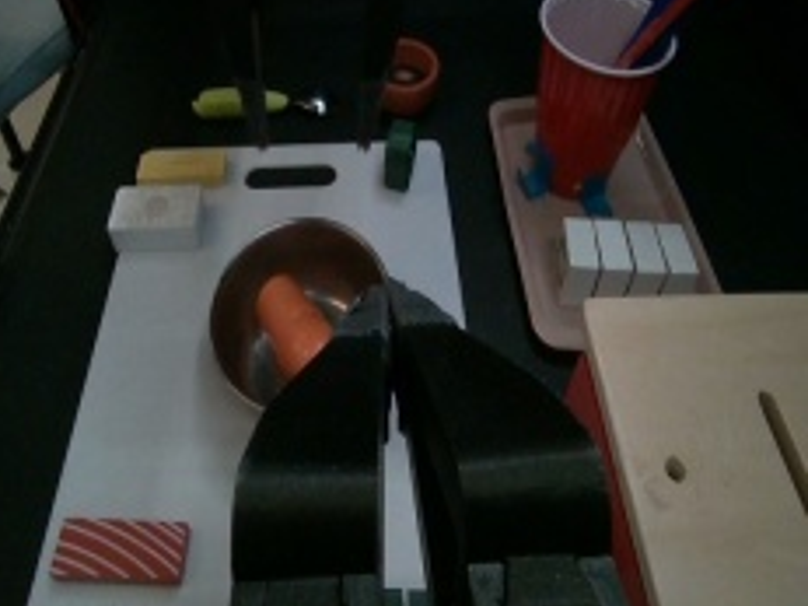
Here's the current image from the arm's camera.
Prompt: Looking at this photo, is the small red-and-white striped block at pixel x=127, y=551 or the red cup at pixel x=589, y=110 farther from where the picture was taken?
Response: red cup

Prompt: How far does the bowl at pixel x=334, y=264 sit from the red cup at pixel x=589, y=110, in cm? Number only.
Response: 20.8

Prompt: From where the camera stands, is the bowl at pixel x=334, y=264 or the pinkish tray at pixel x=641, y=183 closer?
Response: bowl

